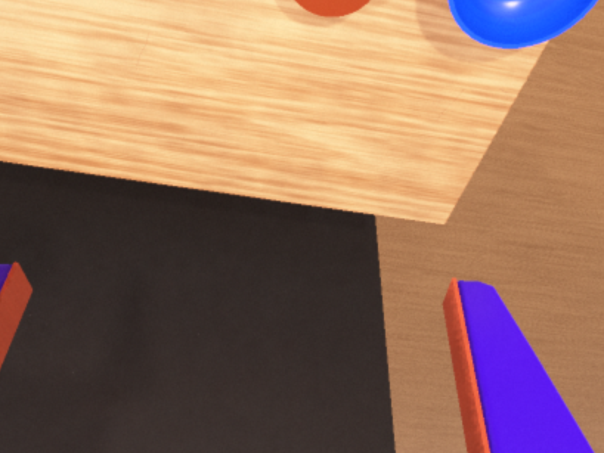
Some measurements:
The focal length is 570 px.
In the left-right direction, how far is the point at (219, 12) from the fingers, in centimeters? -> left by 5.2cm
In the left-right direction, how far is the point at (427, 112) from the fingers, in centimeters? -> right by 9.6cm
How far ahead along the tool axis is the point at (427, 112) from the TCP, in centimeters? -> 29.5cm
